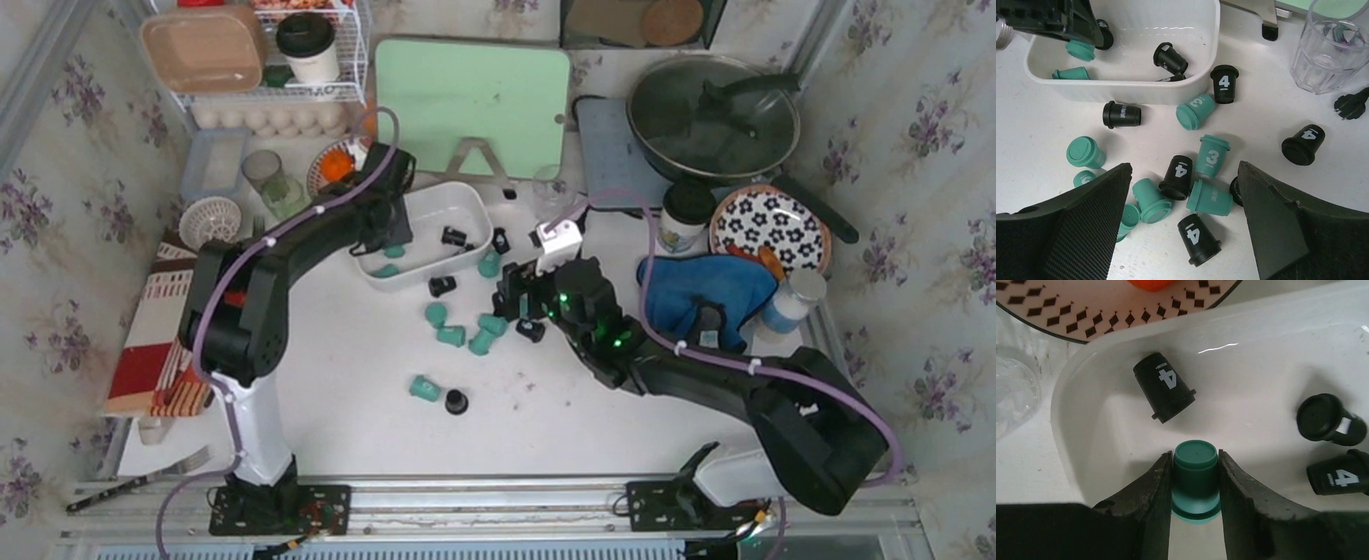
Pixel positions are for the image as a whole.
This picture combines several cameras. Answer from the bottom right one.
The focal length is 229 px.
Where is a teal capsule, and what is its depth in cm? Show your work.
Pixel: (1196, 484)
Edges: (1196, 440), (1196, 522)
Size in pixels = 522 - 440 = 82 px
Physical size ≈ 4.7 cm
Depth = focal length × physical size / size in pixels = 229 × 4.7 / 82 = 13.1 cm
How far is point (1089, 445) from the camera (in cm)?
19.0
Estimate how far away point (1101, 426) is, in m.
0.18
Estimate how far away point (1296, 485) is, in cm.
20.1
